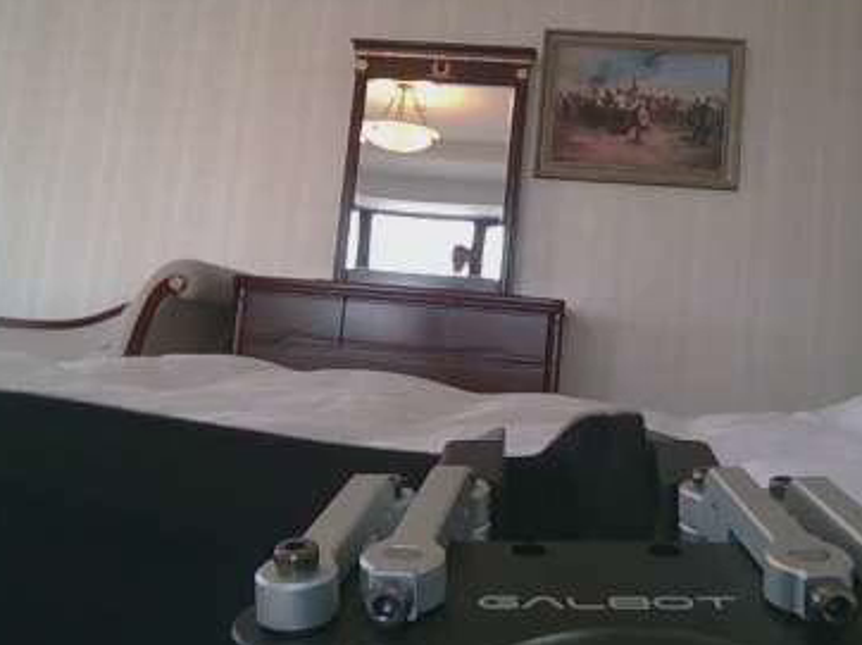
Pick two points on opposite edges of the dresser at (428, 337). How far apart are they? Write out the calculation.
Physical size: about 112.7 cm
Opposite edges: (236, 321), (559, 349)
Size in the image = sqrt((559 - 236)^2 + (349 - 321)^2) = 324 px
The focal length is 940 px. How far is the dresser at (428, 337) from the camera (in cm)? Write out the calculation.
Depth = focal length * physical size / size in the image = 940 * 112.7 / 324 = 327.0 cm
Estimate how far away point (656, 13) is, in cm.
377.4
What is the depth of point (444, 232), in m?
3.70
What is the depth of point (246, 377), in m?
1.45
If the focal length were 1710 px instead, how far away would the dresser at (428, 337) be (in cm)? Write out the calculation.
Depth = focal length * physical size / size in the image = 1710 * 112.7 / 324 = 594.8 cm
